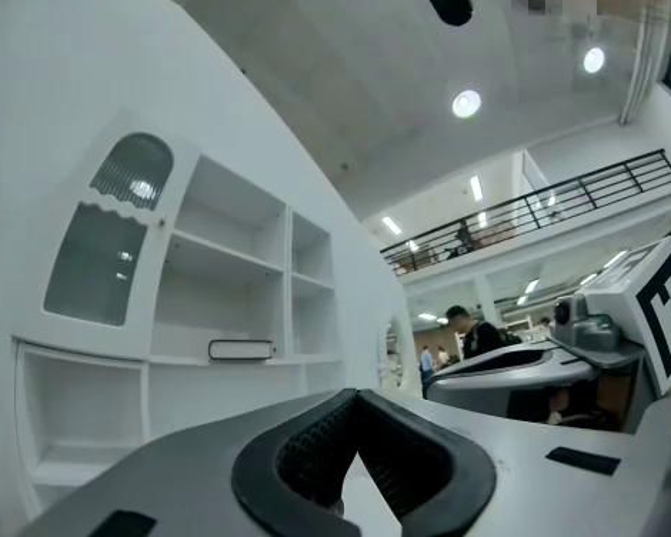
1. Which is closer: the spot at (413,344), the spot at (474,240)?
The spot at (413,344)
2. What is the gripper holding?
Nothing that can be seen.
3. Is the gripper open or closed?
Its tips are apart, so open.
4. is the spot at (174,346) closer than 0.3 meters to the camera
(Y/N)
N
5. Quick one: the point at (241,350) nearer the lens than the spot at (237,139)? (Y/N)
Y
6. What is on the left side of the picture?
It is a white shelving unit with open compartments and a glass-paned door.
7. what depth is the spot at (506,220) at
(Unit: meters) Roughly is fine.
Approximately 3.4 meters
